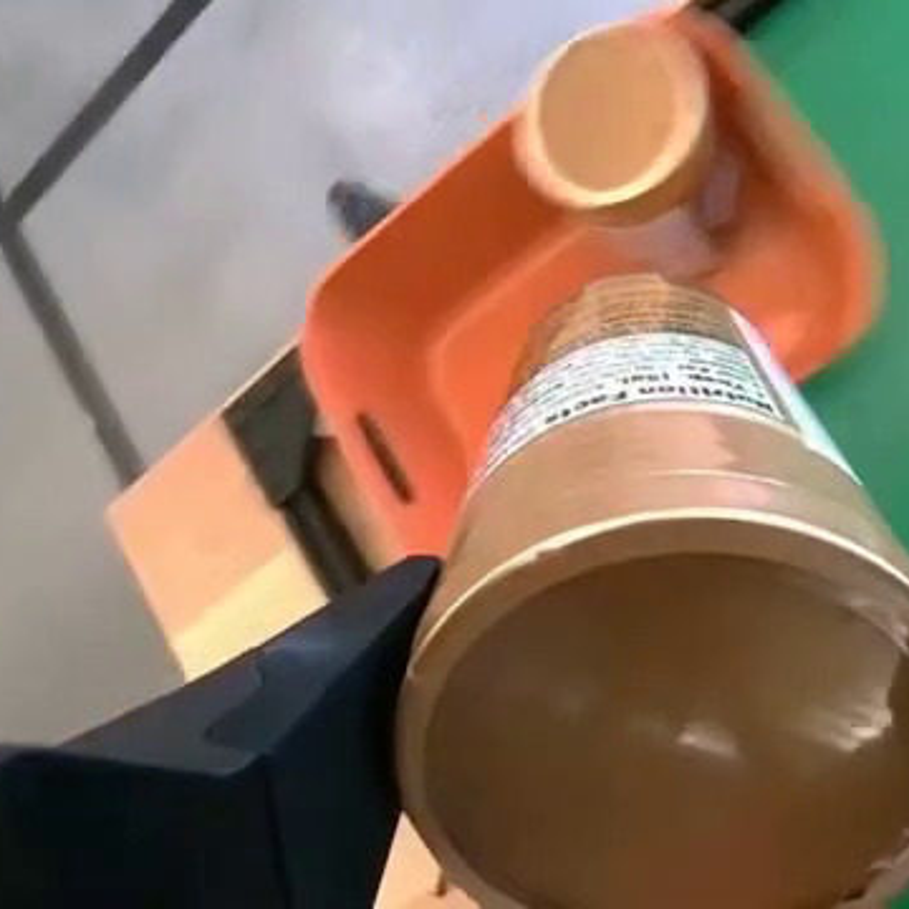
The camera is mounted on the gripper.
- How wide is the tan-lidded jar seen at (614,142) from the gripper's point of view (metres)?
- Measured across, the tan-lidded jar seen at (614,142) comes to 0.06 metres.
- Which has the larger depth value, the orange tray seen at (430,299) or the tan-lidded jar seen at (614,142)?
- From the camera's viewpoint, the farther of the orange tray seen at (430,299) and the tan-lidded jar seen at (614,142) is the orange tray.
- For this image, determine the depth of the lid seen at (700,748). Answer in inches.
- The estimated depth of the lid seen at (700,748) from the camera is 3 inches.
